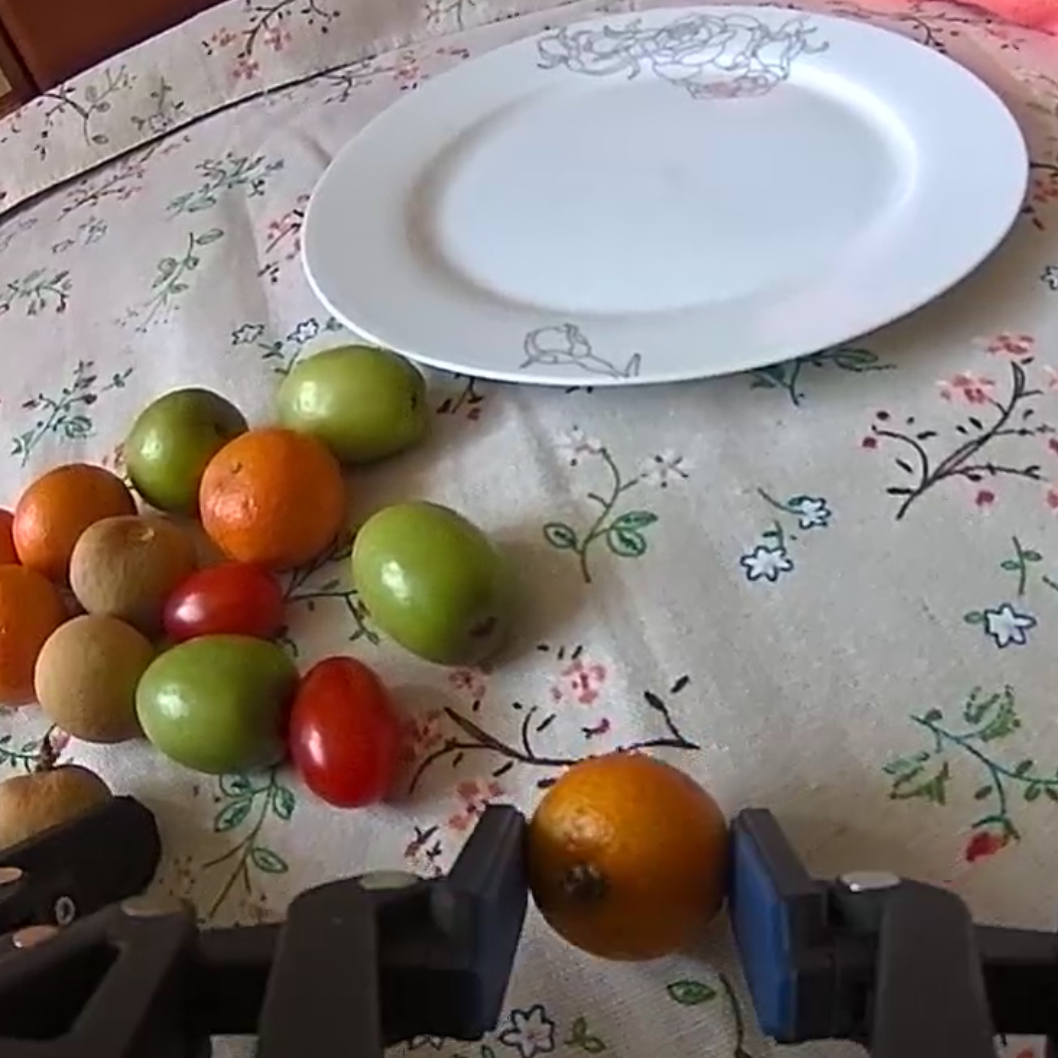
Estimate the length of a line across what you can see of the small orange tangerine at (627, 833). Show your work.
Real span ~ 2.8 cm
Edges: (627, 752), (627, 961)
Span in the image = 961 - 752 = 209 px
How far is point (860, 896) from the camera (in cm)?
10.1
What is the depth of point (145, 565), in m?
0.22
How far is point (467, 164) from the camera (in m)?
0.32
